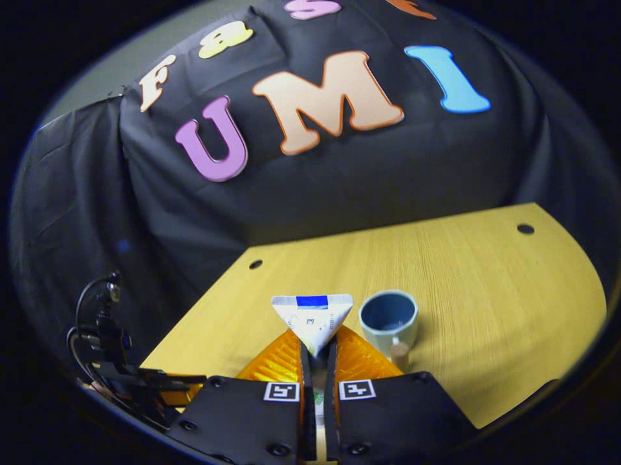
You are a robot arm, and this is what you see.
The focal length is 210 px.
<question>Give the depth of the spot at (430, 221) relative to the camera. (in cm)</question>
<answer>57.2 centimetres</answer>
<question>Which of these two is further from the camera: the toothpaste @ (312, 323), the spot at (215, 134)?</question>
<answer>the spot at (215, 134)</answer>
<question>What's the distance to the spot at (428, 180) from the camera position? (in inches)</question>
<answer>20.2 inches</answer>
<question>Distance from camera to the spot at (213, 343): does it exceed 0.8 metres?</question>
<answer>no</answer>
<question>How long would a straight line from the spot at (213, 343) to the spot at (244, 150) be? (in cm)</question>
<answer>63.5 centimetres</answer>
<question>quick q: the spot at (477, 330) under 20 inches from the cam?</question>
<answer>yes</answer>
